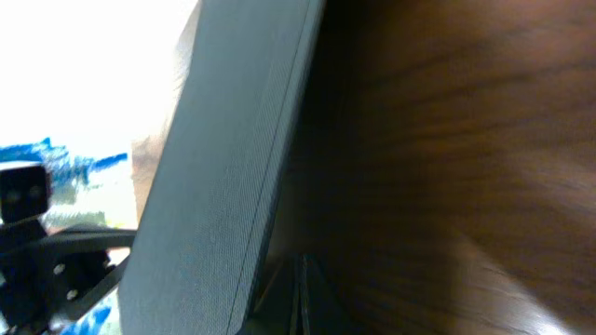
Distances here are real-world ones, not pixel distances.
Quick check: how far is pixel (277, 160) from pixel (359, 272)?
Around 2.5 inches.
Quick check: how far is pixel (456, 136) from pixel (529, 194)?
Around 1.0 inches.
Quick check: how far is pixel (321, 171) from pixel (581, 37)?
Around 3.9 inches.
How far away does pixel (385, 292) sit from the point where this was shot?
Around 4.7 inches.
